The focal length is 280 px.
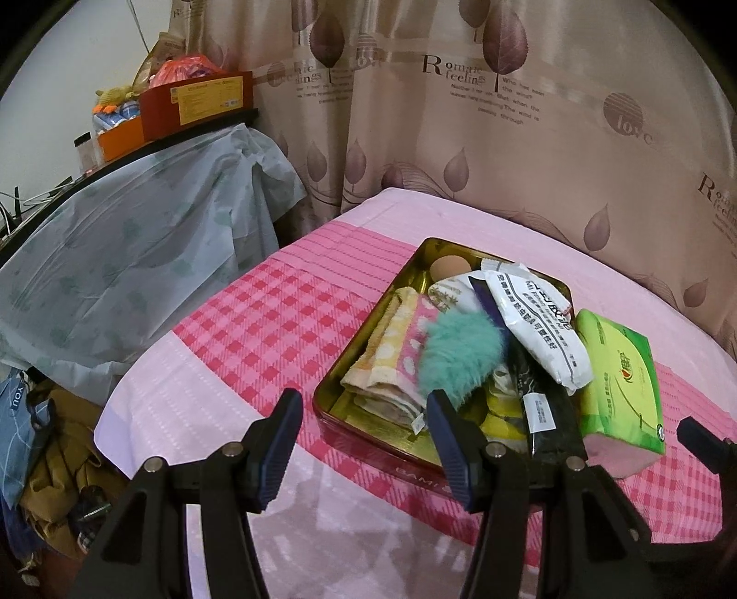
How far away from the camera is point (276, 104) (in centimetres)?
58.3

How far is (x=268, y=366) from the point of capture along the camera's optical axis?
0.24 metres

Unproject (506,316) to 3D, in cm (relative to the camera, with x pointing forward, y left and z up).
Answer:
(17.9, -9.9, 0.0)

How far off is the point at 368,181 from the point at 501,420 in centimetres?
51.2

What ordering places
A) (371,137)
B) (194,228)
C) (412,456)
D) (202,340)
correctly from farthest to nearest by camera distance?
1. (194,228)
2. (371,137)
3. (202,340)
4. (412,456)

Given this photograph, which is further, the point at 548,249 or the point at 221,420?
the point at 548,249

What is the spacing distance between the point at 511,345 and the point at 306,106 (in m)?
0.55

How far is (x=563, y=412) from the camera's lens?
0.449 feet

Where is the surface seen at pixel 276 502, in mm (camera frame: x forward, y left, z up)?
(156, 60, -127)

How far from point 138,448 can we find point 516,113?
0.66m

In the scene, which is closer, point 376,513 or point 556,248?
point 376,513

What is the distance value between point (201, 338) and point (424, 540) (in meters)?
0.27

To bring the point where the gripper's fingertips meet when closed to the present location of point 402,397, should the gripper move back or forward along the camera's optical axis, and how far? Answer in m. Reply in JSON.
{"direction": "forward", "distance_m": 0.044}

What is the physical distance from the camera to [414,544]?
135mm

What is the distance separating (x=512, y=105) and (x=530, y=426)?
48.3cm

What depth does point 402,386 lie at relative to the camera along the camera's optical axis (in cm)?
17.1

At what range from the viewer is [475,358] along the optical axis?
0.552ft

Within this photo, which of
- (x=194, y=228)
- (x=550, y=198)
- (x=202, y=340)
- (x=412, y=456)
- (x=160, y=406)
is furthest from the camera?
(x=194, y=228)

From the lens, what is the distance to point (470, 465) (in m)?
0.07

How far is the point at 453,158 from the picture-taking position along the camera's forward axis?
18.07 inches

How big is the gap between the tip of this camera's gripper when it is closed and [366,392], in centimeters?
5.8

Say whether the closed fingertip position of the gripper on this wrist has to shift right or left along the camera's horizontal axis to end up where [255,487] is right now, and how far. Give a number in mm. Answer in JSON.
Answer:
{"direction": "left", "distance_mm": 29}

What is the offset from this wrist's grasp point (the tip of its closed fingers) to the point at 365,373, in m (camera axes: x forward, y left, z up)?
(0.058, -0.001, -0.005)

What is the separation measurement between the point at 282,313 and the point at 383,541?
0.23 meters

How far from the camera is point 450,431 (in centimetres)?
8.6

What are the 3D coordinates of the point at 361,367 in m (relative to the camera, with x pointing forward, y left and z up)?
(0.194, 0.001, -0.036)

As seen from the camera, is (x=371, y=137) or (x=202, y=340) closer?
(x=202, y=340)
